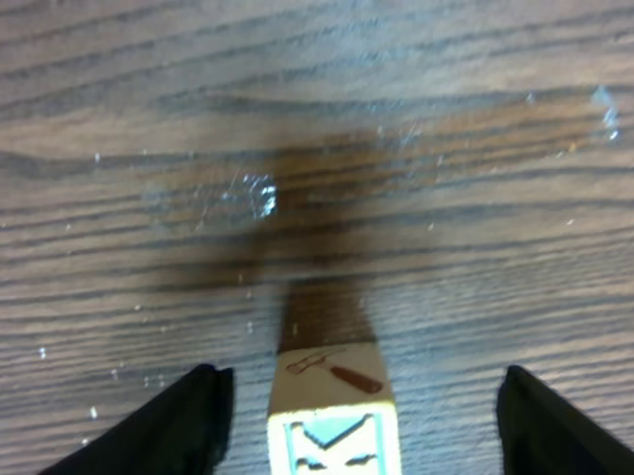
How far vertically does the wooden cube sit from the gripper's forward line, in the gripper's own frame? Down 0.008 m
